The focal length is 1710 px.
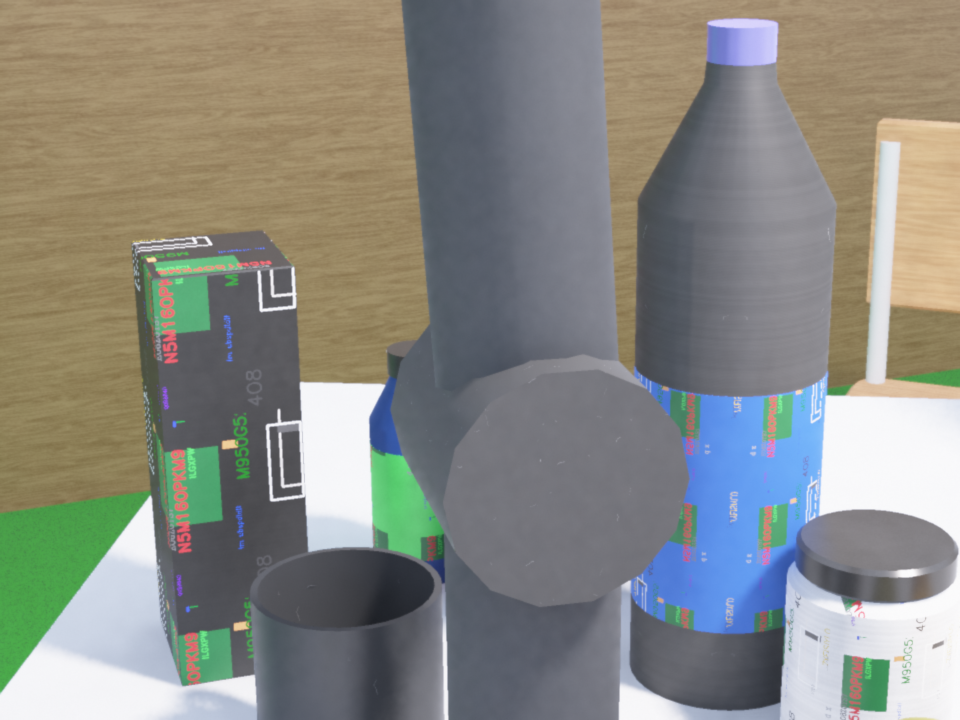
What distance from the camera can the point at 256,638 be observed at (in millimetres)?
695

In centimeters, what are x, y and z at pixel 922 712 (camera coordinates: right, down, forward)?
(18.9, 15.0, 72.7)

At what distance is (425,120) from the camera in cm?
52.3

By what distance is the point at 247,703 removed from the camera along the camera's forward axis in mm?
806

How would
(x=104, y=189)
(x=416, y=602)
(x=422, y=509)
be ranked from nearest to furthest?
(x=416, y=602) → (x=422, y=509) → (x=104, y=189)

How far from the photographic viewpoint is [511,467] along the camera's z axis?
20.81 inches

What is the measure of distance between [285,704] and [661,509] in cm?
21.7

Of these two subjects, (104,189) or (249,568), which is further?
(104,189)

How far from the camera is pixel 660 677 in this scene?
80.5 centimetres

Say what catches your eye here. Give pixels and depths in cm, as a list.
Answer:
- mug [348, 658]: 67.2 cm
- jar [871, 619]: 71.1 cm

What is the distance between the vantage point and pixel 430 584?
0.720m

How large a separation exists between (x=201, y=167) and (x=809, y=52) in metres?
1.323

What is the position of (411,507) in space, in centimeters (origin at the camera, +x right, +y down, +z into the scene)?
(-3.6, 7.9, 90.8)

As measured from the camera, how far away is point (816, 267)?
74.1cm

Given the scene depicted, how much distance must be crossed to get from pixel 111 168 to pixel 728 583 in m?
2.552

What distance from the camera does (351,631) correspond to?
66.9 centimetres

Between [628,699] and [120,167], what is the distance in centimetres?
252.2
